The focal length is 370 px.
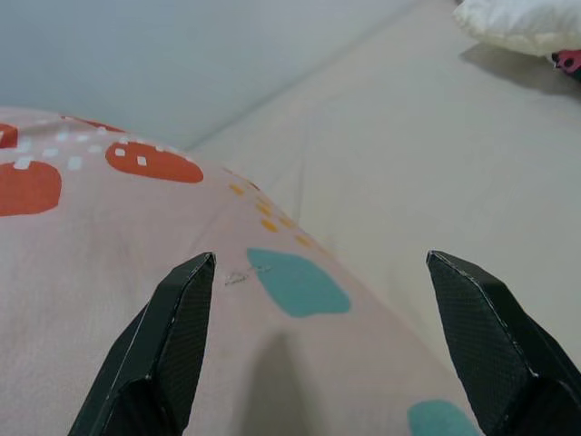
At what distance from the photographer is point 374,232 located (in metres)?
0.383

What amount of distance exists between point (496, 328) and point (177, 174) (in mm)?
178

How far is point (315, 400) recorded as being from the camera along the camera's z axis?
0.445 ft

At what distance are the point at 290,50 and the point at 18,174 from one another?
791 mm

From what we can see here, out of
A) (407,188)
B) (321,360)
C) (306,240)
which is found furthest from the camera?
(407,188)

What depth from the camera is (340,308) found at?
7.51 inches

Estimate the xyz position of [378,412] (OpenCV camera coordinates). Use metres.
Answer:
(0.033, 0.076, 0.140)

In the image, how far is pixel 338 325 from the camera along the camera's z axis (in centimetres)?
17.5

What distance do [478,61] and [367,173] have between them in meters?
0.250

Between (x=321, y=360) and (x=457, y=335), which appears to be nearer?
(x=457, y=335)

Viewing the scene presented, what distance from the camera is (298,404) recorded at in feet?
0.431

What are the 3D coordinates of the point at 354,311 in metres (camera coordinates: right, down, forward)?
(0.034, 0.053, 0.201)

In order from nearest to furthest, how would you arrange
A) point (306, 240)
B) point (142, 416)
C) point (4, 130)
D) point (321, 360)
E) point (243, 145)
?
point (142, 416)
point (321, 360)
point (4, 130)
point (306, 240)
point (243, 145)

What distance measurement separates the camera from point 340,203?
463 mm

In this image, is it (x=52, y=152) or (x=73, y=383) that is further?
(x=52, y=152)

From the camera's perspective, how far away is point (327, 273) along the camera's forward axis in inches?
8.50

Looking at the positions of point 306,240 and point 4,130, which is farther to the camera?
point 306,240

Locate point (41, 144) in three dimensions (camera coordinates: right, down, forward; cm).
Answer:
(-13.2, -3.6, 19.3)

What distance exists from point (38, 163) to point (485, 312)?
20.1 centimetres

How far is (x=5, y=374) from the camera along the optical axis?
0.338 feet

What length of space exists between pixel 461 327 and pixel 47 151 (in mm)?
205

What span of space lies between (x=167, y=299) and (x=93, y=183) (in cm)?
12.7

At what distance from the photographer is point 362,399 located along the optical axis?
0.472 feet
